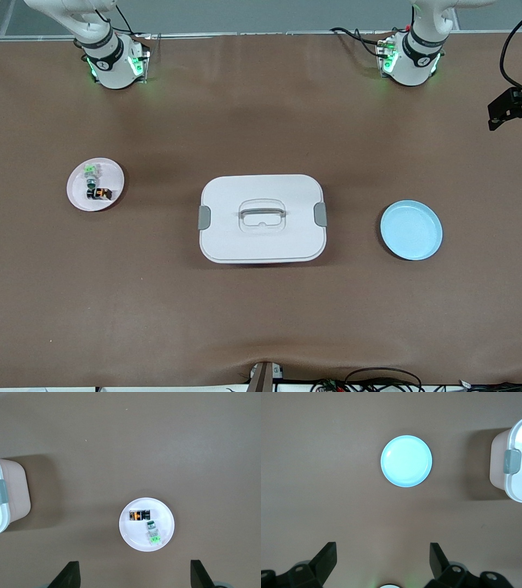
What is the distance between the camera and the orange switch located at 140,515?

~606 mm.

So if I just push forward from here, do I pass within 20 mm of the orange switch located at 140,515?

No.

